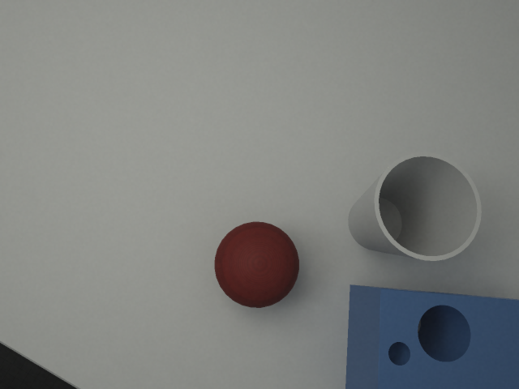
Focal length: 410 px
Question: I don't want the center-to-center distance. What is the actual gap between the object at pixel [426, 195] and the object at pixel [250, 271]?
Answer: around 5.3 cm

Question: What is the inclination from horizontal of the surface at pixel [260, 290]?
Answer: around 36 degrees

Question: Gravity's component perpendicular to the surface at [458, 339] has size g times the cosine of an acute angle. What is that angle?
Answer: around 90 degrees

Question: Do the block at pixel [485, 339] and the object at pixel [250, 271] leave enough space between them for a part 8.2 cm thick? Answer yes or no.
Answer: no

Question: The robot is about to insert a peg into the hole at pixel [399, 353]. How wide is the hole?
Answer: around 1.5 cm

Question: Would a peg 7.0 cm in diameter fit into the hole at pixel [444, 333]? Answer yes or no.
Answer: no

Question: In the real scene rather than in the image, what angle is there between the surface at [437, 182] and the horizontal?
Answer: around 84 degrees

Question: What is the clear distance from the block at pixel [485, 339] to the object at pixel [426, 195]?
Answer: around 2.3 cm

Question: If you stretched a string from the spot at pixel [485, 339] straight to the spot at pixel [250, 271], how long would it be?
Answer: around 16.9 cm

